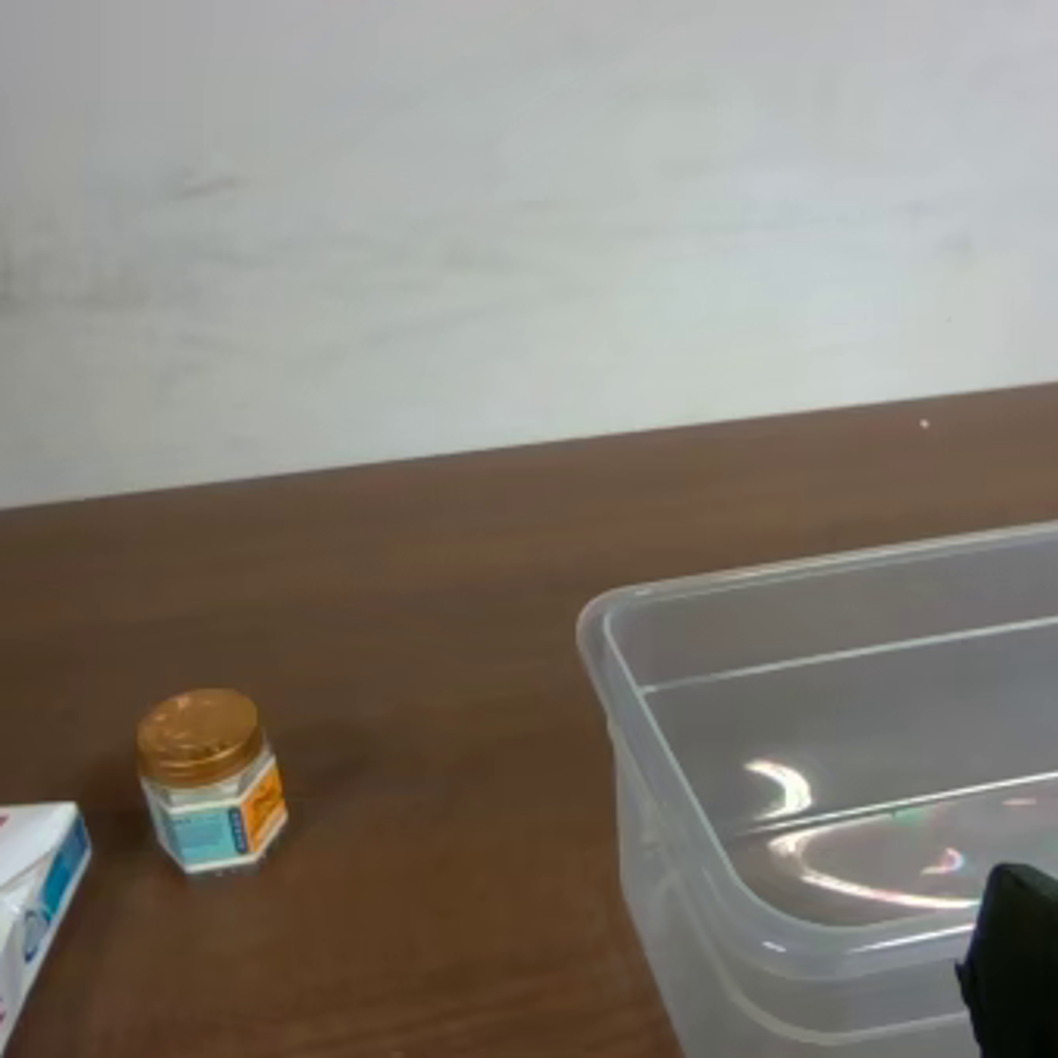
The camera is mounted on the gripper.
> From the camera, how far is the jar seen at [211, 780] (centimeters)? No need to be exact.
~32 centimeters
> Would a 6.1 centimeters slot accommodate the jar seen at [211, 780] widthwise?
yes
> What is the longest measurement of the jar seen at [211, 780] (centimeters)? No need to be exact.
~6 centimeters
